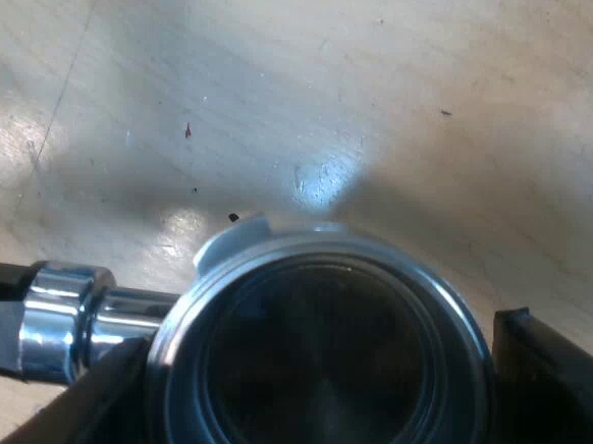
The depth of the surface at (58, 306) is 13.9 cm.
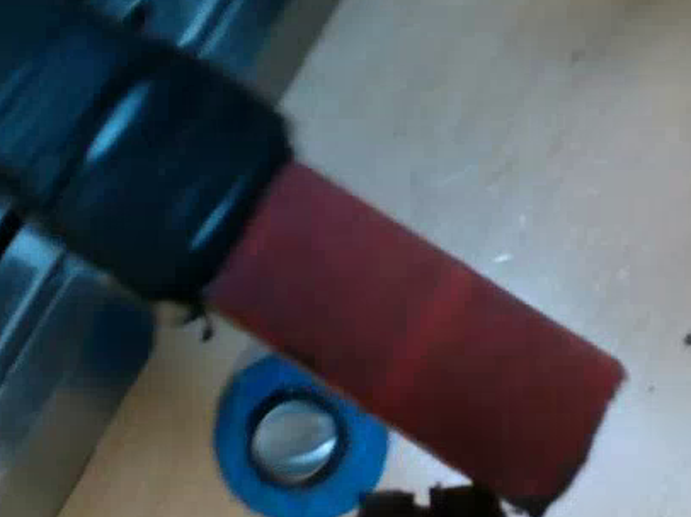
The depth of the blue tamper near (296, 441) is 29.5 cm.
